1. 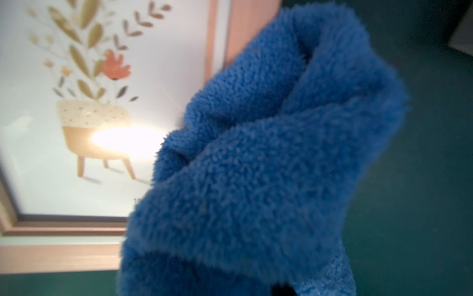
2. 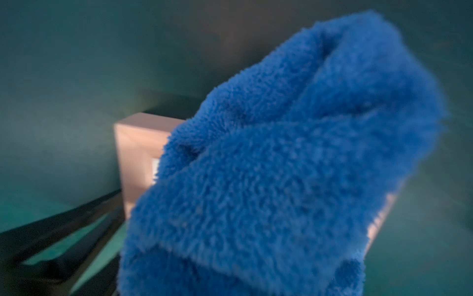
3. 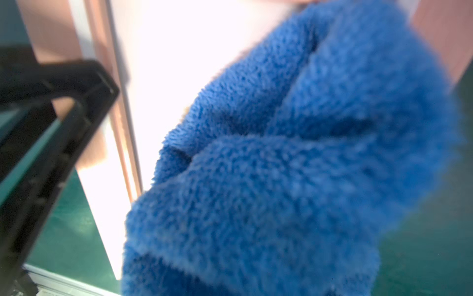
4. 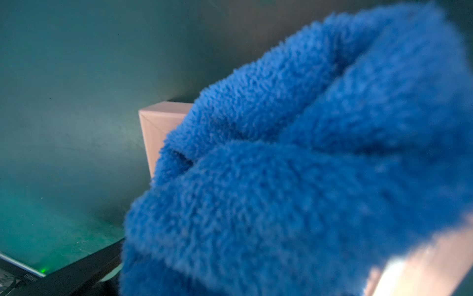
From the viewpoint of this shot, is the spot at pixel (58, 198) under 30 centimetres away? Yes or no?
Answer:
Yes
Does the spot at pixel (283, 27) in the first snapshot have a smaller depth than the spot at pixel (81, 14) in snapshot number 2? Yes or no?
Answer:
Yes
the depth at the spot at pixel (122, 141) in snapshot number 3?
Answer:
Roughly 9.0 centimetres
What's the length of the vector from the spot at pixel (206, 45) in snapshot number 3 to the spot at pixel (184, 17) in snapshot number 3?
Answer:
Roughly 1.2 centimetres
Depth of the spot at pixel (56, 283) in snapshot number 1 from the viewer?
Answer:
Roughly 12.9 centimetres
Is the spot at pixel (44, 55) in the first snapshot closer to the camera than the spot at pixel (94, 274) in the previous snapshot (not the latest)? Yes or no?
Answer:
Yes
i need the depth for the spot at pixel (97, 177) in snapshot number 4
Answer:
Roughly 13.6 centimetres
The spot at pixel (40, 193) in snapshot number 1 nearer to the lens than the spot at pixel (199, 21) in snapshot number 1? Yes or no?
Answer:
No
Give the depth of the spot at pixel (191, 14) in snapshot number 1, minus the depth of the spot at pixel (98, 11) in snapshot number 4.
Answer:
-2.3 centimetres
